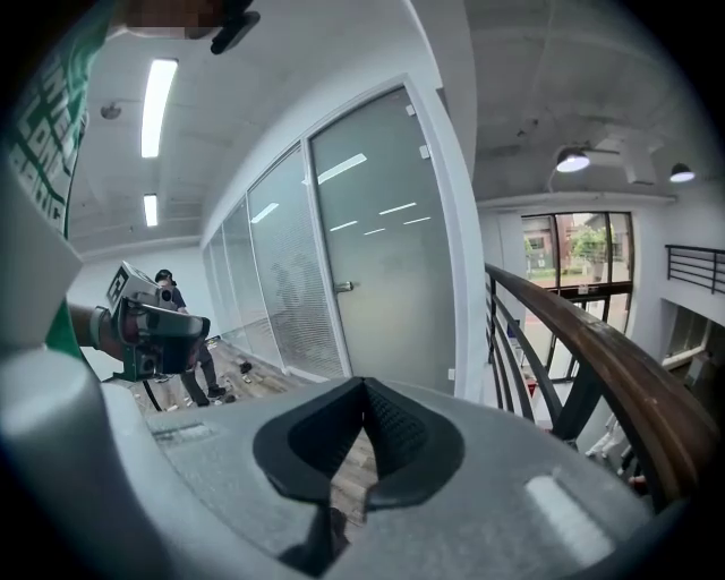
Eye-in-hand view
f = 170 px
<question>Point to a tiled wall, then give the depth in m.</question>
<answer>There isn't a tiled wall in this view.</answer>
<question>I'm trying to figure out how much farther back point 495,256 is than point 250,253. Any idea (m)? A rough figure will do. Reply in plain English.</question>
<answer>Approximately 1.1 meters.</answer>
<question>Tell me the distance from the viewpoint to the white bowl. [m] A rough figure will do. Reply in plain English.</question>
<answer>I can't find the white bowl in this picture.</answer>
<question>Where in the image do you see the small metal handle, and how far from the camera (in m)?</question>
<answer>342,287, 1.3 meters</answer>
